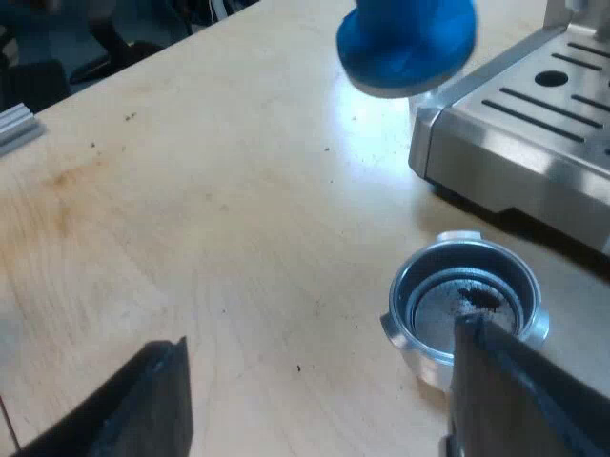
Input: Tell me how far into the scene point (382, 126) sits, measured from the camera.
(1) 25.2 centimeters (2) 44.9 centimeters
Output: 2
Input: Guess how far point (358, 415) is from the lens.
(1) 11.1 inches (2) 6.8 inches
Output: 1
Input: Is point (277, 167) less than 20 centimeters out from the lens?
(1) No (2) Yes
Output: 1
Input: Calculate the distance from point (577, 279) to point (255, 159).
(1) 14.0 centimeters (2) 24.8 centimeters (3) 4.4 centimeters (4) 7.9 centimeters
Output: 2
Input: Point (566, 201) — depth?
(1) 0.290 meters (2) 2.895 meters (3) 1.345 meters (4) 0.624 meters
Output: 1
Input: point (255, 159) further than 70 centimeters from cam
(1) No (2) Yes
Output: 1
